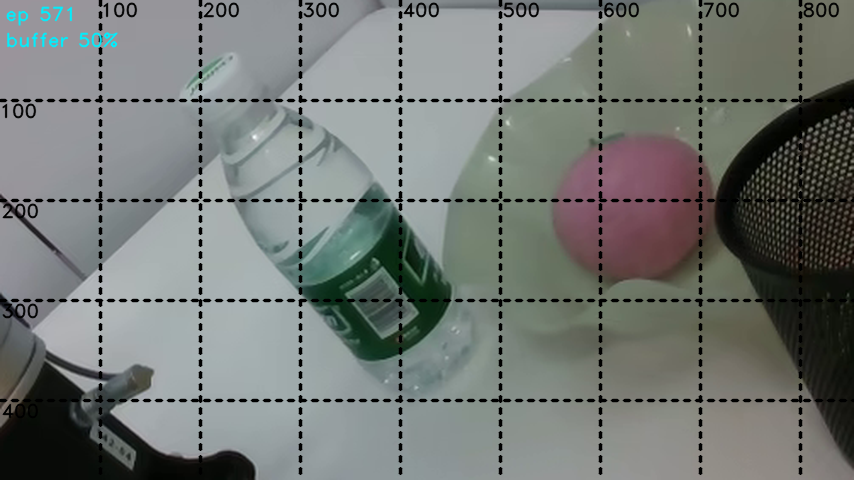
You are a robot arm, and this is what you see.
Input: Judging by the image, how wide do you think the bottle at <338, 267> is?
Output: about 58 mm
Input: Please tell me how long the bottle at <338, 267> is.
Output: about 180 mm
